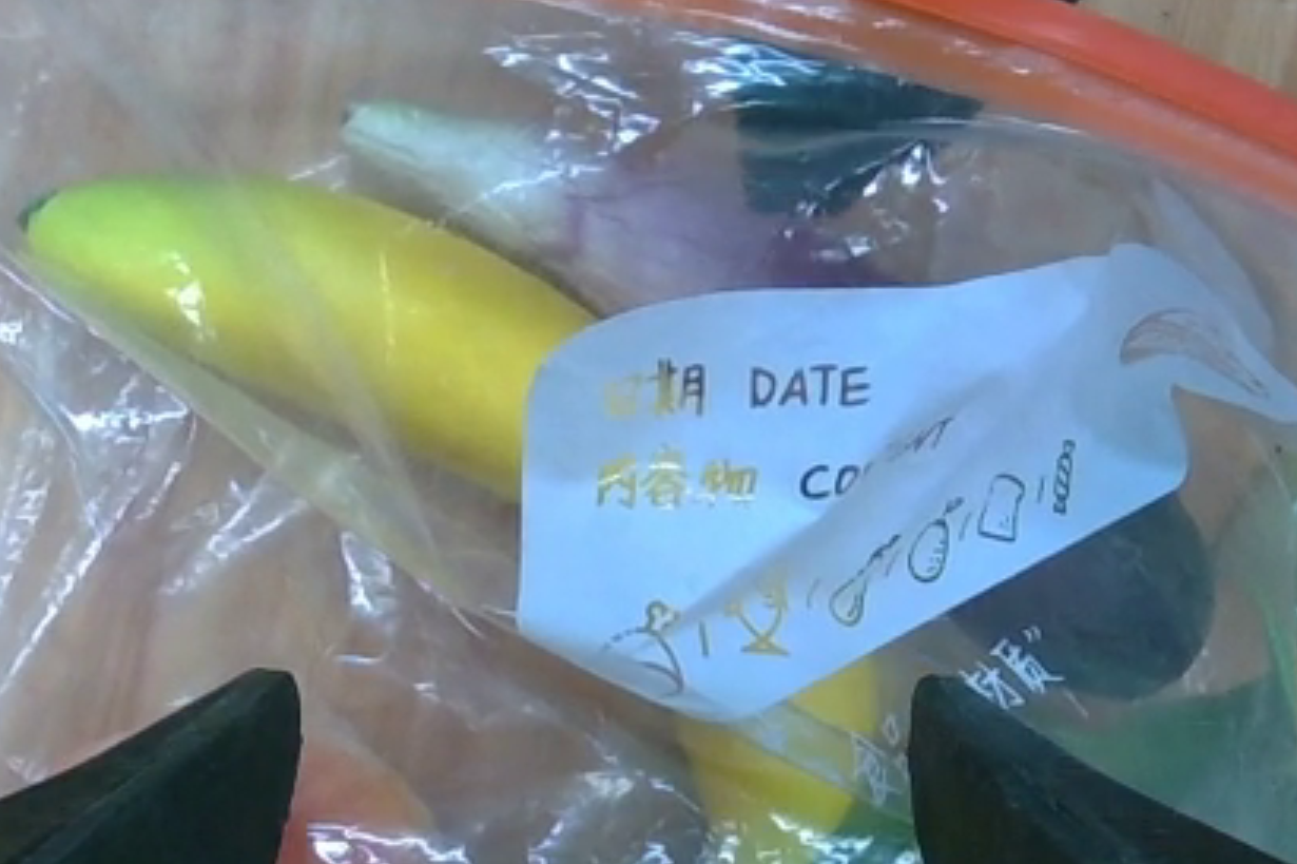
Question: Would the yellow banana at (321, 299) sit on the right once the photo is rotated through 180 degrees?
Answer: yes

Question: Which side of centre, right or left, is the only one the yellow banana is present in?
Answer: left

